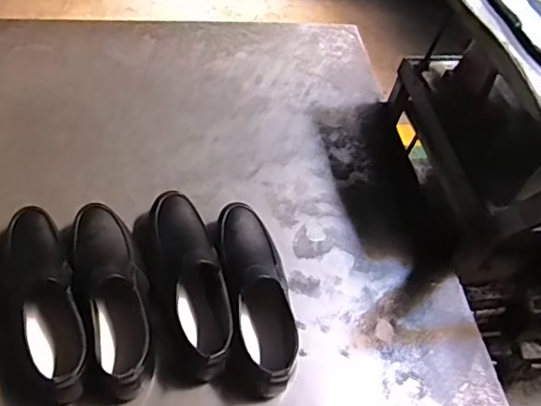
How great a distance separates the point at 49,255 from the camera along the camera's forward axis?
721 millimetres

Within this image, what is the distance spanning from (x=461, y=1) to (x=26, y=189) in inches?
29.95

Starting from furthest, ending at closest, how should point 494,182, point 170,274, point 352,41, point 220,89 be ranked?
point 352,41 → point 220,89 → point 494,182 → point 170,274

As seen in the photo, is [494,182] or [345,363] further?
[494,182]

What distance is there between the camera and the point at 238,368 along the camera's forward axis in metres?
0.750

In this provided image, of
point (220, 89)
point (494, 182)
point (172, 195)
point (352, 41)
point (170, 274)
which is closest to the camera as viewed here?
point (170, 274)

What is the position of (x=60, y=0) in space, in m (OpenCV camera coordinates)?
(-0.918, -0.886, 2.317)

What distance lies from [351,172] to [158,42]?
490 millimetres

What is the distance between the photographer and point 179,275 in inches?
28.56

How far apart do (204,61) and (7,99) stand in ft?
1.297

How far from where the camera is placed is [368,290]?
85.3cm

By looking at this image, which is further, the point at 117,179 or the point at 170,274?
the point at 117,179

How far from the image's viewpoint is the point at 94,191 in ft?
2.884

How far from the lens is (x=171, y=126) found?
39.02 inches

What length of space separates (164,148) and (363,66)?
1.626 feet

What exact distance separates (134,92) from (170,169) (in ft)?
0.649

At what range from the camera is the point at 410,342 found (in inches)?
31.92

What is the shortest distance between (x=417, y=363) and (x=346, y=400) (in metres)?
0.125

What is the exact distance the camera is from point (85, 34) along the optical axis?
3.636ft

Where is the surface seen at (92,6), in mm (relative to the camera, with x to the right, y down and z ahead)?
(-775, -854, 2316)

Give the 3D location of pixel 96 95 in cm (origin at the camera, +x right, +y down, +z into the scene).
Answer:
(-32.6, -20.2, 99.7)

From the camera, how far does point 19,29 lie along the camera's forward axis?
111.3cm

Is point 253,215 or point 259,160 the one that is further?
point 259,160
